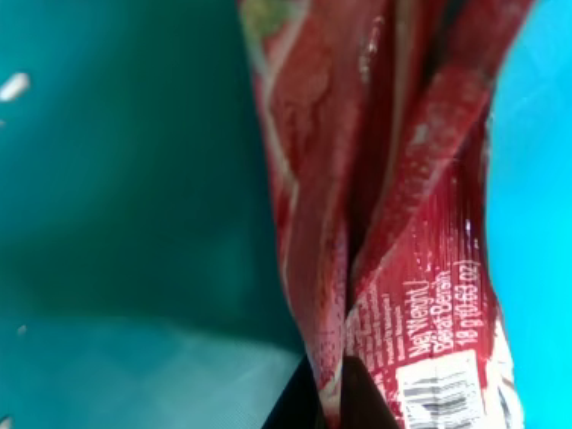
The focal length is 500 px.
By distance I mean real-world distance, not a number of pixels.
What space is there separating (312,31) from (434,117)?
0.091ft

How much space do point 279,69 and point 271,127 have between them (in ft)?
0.034

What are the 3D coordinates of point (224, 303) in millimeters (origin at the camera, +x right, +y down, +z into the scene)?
(-12, 18, 103)

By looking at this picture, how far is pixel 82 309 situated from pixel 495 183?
3.40 inches

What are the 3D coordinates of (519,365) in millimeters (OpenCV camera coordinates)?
(54, 35, 110)

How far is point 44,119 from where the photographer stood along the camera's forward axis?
3.58 inches

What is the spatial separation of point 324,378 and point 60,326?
2.22 inches

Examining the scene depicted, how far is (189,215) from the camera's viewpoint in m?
0.097

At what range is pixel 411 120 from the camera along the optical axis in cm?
9.1

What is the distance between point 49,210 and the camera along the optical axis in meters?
0.096

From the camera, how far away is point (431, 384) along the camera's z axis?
0.098m

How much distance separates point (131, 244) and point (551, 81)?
0.088 m

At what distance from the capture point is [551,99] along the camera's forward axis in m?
0.093

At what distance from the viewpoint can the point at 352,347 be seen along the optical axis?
95mm

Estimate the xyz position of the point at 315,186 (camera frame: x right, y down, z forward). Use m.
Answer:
(0.006, -0.005, 0.090)

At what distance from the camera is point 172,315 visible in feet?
0.338

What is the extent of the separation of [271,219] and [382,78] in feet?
0.112

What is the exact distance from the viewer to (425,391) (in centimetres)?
9.8
